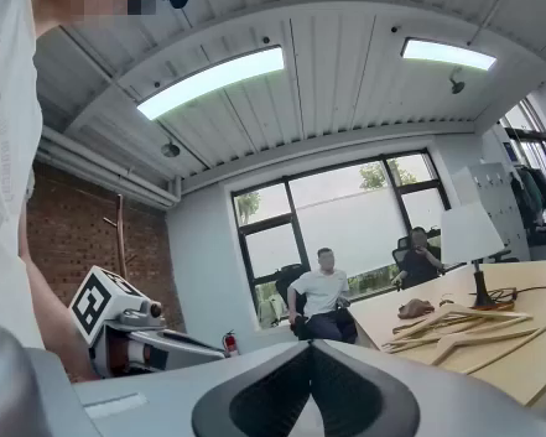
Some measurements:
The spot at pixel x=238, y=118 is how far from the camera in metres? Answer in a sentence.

The distance from the camera to the spot at pixel x=238, y=118 is 2.1 meters.

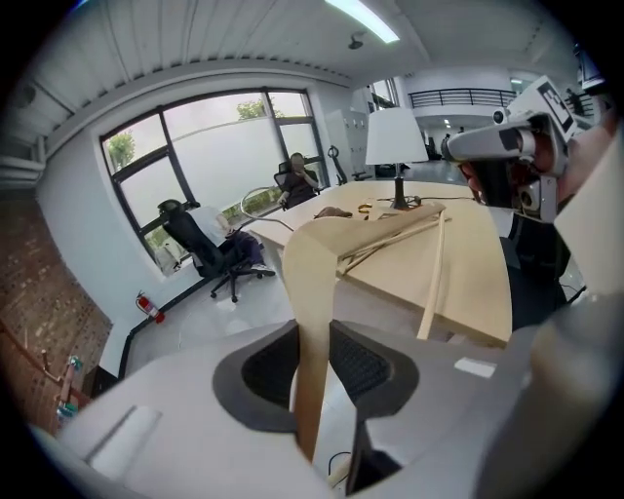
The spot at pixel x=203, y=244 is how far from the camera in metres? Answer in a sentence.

The distance from the camera to the spot at pixel x=203, y=244 is 1.1 meters.

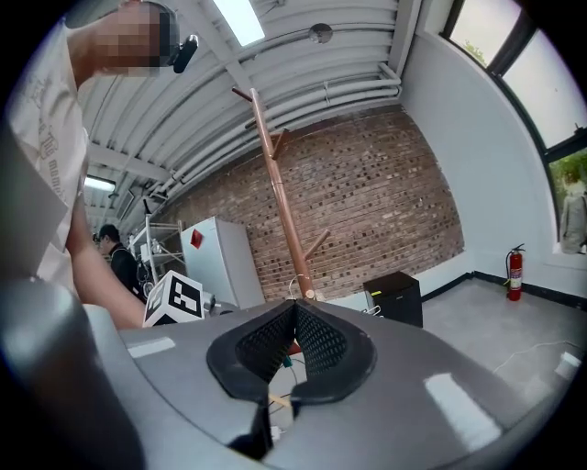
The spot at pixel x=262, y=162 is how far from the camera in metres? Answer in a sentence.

The distance from the camera to the spot at pixel x=262, y=162 is 1.7 meters.

